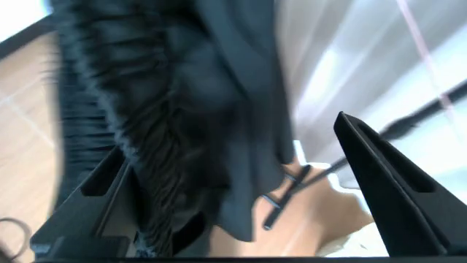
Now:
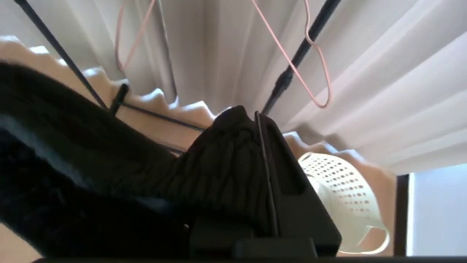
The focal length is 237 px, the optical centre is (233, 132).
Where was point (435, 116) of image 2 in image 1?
out of view
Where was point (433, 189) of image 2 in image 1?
out of view
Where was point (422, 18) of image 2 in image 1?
out of view
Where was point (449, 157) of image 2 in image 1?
out of view
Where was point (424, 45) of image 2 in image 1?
out of view
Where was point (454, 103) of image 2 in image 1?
out of view
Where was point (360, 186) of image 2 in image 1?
out of view
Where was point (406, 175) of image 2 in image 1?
out of view
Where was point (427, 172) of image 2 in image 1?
out of view
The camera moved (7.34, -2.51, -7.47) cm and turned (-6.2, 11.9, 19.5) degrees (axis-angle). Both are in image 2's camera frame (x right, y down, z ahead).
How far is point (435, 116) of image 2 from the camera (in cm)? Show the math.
Match in image 1: out of view, so can't triangulate
Depth ≈ 88.1 cm
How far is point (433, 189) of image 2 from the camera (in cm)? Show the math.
Match in image 1: out of view, so can't triangulate
Depth ≈ 119.3 cm
